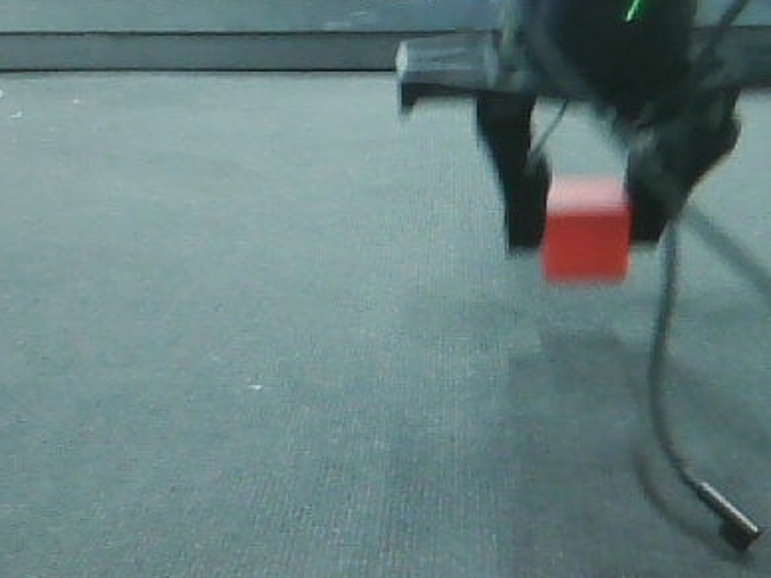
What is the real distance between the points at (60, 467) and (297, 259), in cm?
23.3
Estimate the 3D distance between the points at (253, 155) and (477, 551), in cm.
52.8
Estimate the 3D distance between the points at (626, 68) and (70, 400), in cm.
25.3
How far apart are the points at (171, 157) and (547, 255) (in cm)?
44.3
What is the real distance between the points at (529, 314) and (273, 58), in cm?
72.9
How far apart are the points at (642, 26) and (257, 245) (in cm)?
29.7
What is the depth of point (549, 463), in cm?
34.4
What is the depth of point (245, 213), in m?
0.648
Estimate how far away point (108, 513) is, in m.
0.325
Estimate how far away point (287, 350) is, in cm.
44.0
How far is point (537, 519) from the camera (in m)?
0.314
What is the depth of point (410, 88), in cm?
37.8
